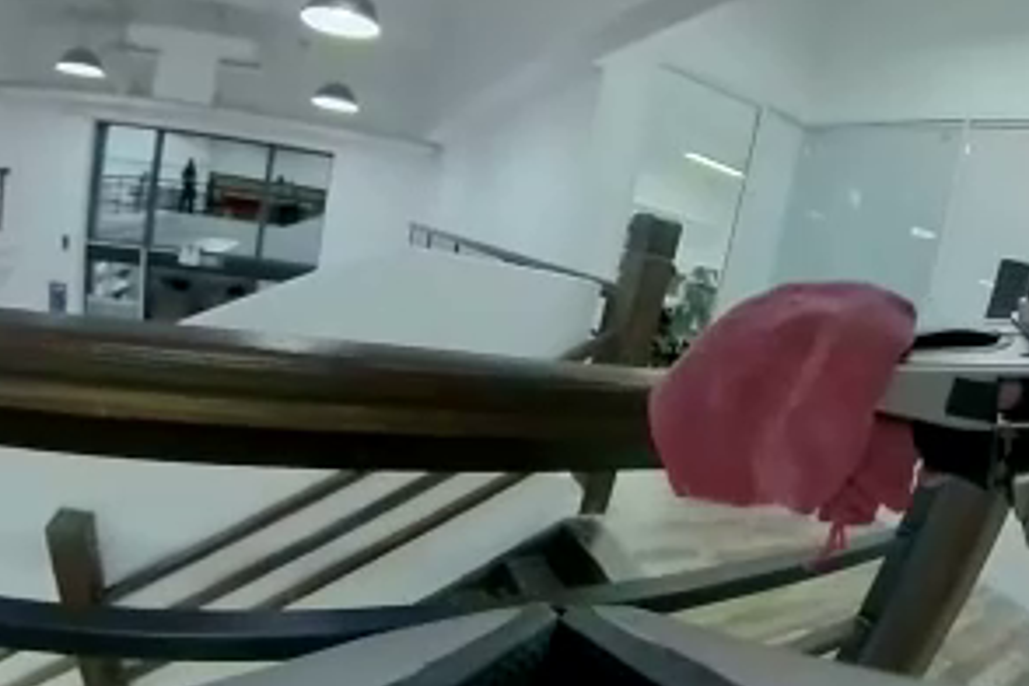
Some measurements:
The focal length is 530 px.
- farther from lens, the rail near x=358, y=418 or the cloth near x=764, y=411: the rail
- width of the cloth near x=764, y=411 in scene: 4.2 inches
